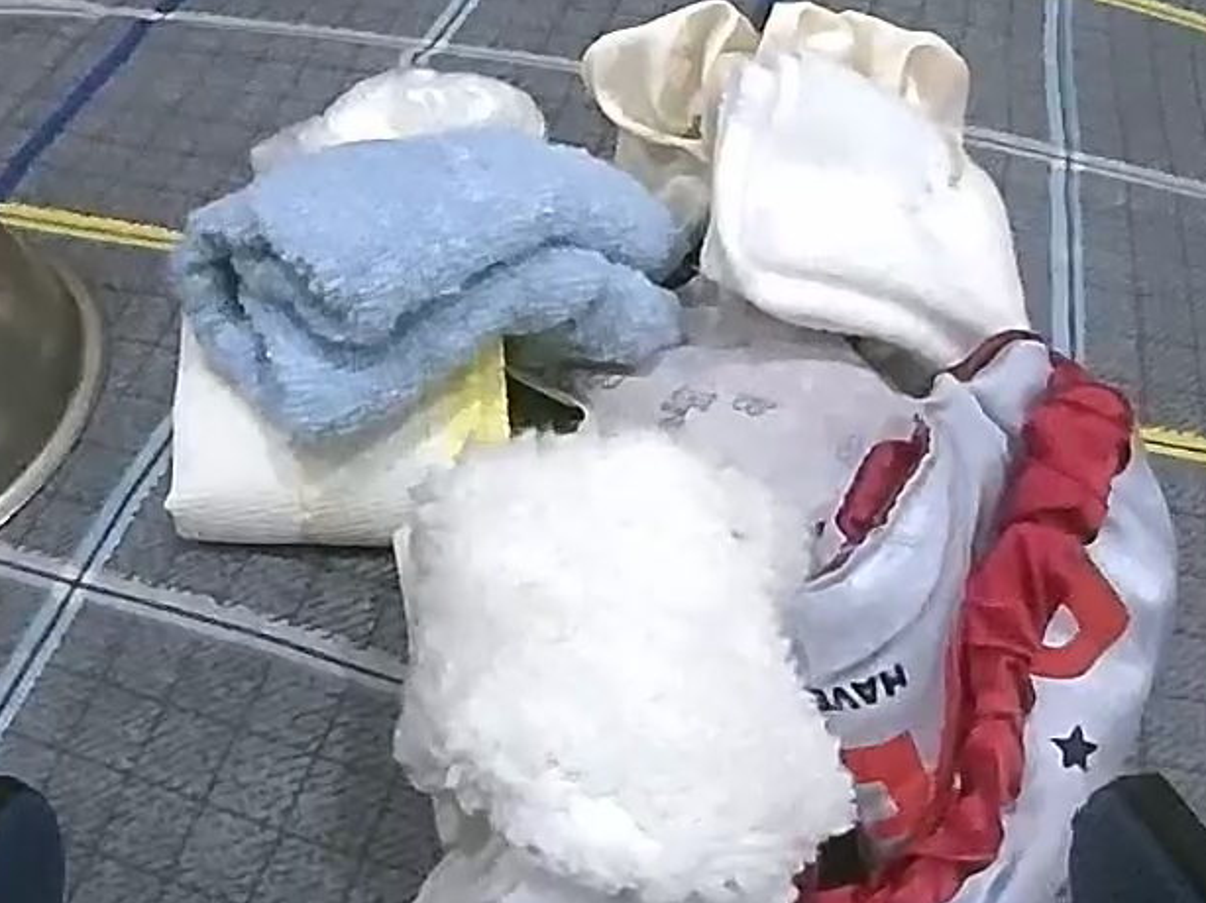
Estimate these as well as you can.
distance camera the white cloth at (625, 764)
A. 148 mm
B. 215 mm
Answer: A
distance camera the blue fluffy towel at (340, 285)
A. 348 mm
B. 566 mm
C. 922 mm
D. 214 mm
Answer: D
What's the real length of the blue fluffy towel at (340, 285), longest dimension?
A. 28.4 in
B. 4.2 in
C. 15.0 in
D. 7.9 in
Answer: B
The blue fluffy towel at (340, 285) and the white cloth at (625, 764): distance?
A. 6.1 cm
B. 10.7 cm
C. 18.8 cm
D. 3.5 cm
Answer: B
